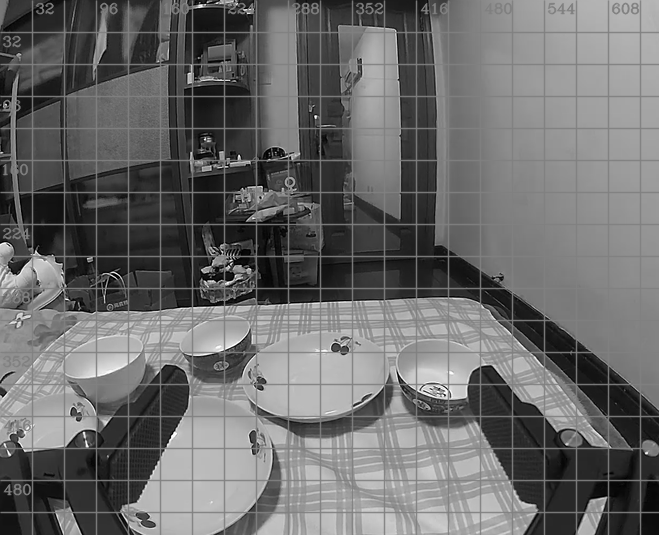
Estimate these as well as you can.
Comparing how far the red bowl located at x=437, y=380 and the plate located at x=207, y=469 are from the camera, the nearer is the plate.
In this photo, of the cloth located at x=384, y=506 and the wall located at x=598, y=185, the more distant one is the wall.
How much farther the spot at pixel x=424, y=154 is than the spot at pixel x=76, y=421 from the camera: 1.770 meters.
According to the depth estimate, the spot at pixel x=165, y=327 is 0.557 meters from the camera.
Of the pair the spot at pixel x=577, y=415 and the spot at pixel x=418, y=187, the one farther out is the spot at pixel x=418, y=187.
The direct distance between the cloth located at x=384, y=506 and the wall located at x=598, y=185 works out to 1.213 meters.
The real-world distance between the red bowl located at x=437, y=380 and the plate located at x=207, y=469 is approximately 0.295 meters.
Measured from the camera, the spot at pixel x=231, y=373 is 0.447 meters away.
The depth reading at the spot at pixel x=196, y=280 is 1.554 meters.
